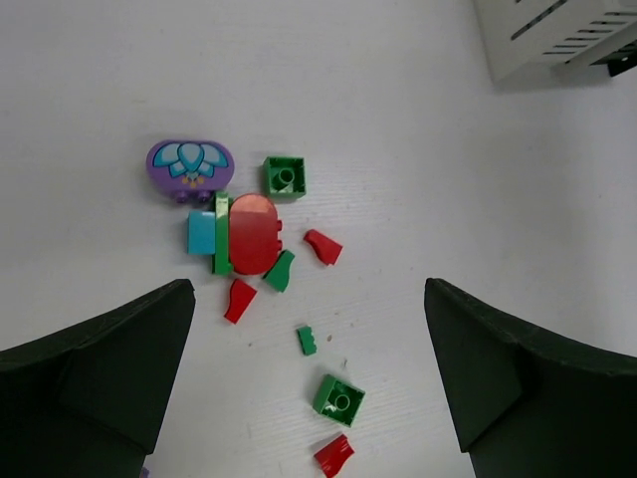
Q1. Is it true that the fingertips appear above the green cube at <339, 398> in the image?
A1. Yes.

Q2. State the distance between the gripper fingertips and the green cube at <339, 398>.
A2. Around 216 millimetres, I'd say.

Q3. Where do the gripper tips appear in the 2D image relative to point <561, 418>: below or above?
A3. In the 2D image, the gripper tips are above point <561, 418>.

